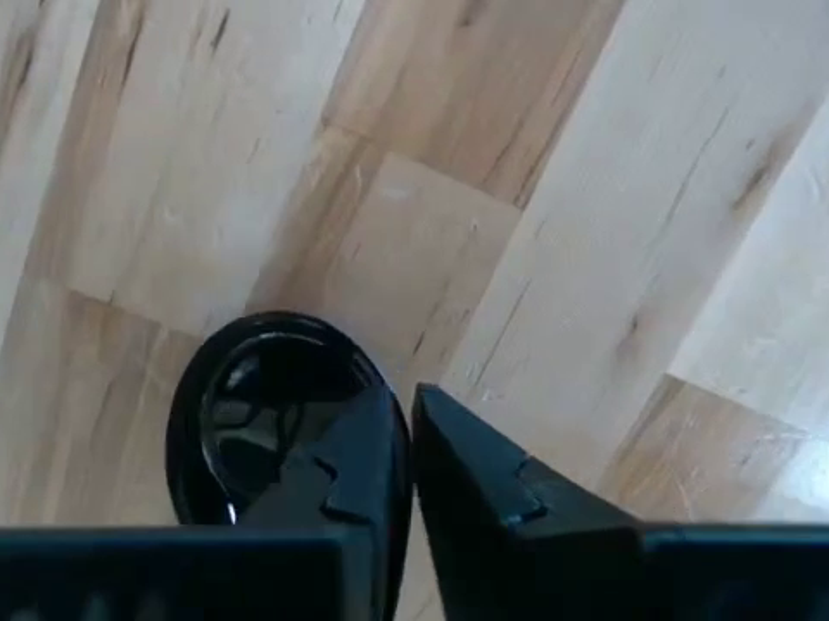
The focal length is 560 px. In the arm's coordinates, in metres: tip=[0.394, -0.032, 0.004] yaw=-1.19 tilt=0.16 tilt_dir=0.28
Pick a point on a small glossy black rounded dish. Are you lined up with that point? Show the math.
Small glossy black rounded dish: at (265, 406)
Where the gripper would land: (400, 386)
Gap right in the picture: about -0.028 m
Gap up in the picture: about -0.002 m
Picture right, in the arm's axes = (cos(yaw), sin(yaw)) = (cos(-1.19), sin(-1.19)) = (0.372, -0.928)
Picture up, in the arm's axes = (-sin(yaw), cos(yaw)) = (0.928, 0.372)
Move = gap right * picture right + gap up * picture up = -0.028 * (0.372, -0.928) + (-0.002) * (0.928, 0.372) = (-0.012, 0.025) m
New position = tip + move = (0.394, -0.032) + (-0.012, 0.025) = (0.382, -0.007) m
Length of the move = sqrt((-0.012)^2 + 0.025^2) = 0.028 m
Lined up (within 0.02 m)? 0.028 >= 0.02, so no
